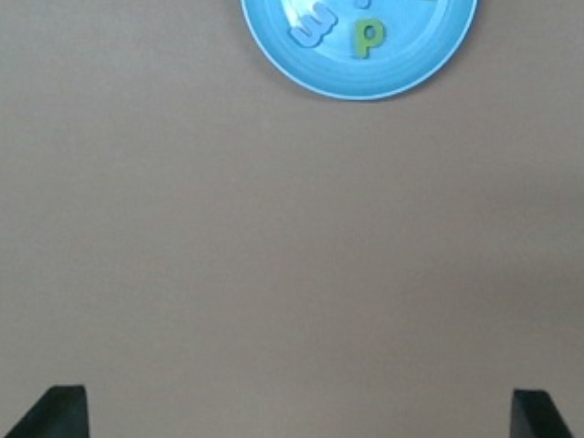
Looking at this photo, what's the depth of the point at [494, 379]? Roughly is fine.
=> roughly 0.65 meters
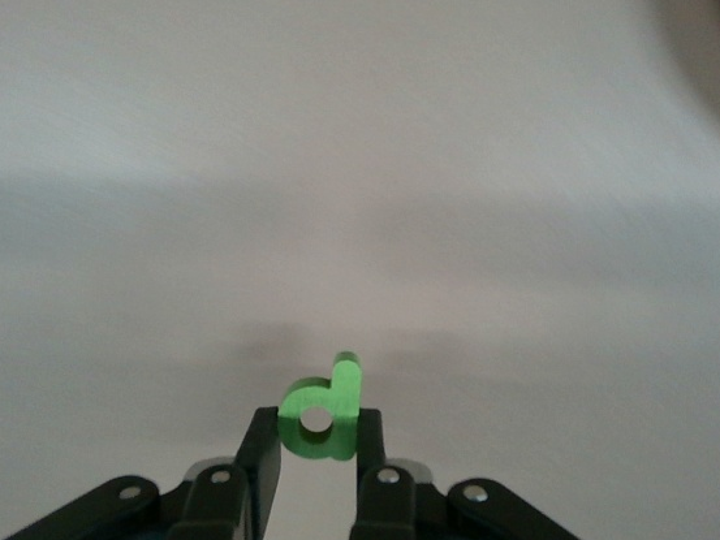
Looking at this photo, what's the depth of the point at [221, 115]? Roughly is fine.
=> roughly 0.19 meters
